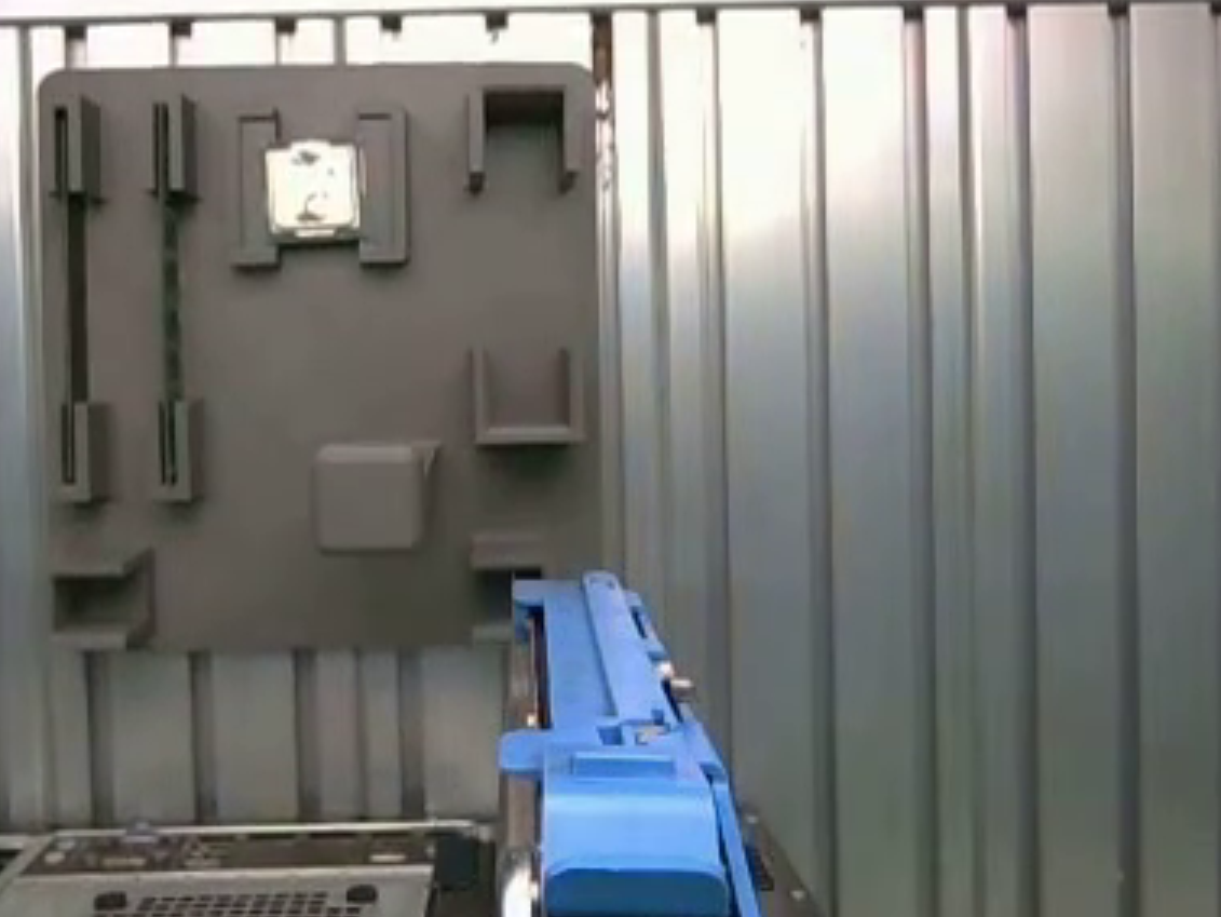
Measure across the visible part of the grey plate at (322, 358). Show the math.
Real size ≈ 21.6 cm
Opposite edges: (317, 68), (324, 647)
Size in the image = √((324 - 317)² + (647 - 68)²) = 579 px
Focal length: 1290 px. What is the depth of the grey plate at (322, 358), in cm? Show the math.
Depth = focal length × real size / size in the image = 1290 × 21.6 / 579 = 48.1 cm
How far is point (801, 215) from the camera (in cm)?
48.9
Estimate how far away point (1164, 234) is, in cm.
49.2
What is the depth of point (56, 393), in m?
0.464
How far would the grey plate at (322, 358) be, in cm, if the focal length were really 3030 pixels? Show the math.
Depth = focal length × real size / size in the image = 3030 × 21.6 / 579 = 113.0 cm
